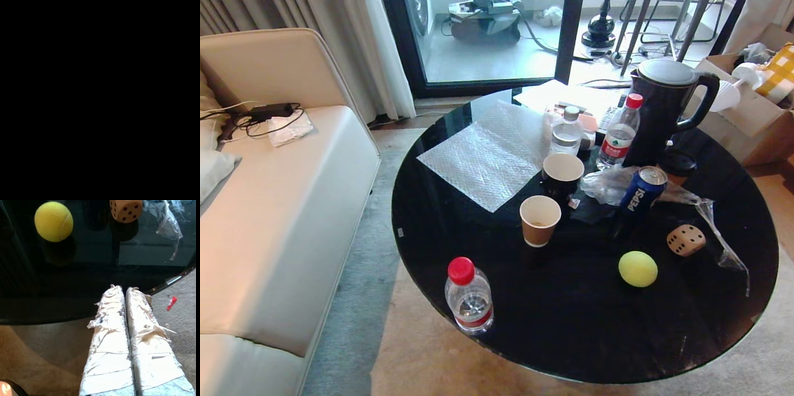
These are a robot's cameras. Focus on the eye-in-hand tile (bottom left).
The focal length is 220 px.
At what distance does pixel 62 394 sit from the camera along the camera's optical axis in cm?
67.5

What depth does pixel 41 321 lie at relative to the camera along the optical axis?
333mm

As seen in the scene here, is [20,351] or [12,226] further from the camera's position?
[20,351]

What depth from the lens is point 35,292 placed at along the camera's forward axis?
0.357m

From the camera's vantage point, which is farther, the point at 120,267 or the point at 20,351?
the point at 20,351

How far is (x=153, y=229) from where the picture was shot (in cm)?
41.9

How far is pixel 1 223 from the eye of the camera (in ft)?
1.451

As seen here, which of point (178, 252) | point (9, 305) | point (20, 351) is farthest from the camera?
point (20, 351)

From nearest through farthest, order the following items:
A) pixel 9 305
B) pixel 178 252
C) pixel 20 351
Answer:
1. pixel 9 305
2. pixel 178 252
3. pixel 20 351

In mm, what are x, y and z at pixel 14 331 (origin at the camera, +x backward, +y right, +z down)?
(-791, -307, 125)

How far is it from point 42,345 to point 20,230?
447 millimetres

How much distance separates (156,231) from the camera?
0.416 metres

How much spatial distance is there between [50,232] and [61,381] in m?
0.502

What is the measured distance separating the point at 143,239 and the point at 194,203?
15.3cm

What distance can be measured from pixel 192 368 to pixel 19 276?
24.59 inches

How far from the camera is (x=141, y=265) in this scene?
1.244 ft

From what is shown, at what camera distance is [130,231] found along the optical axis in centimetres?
42.1

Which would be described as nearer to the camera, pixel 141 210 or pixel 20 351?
pixel 141 210

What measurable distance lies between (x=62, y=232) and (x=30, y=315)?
15.3 cm

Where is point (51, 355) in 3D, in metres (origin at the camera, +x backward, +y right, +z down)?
(-0.740, -0.161, 0.199)

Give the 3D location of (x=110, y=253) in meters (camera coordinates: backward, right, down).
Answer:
(-0.395, 0.023, -0.081)

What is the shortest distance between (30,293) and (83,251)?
0.401ft

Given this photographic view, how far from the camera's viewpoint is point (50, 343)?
76.1 cm
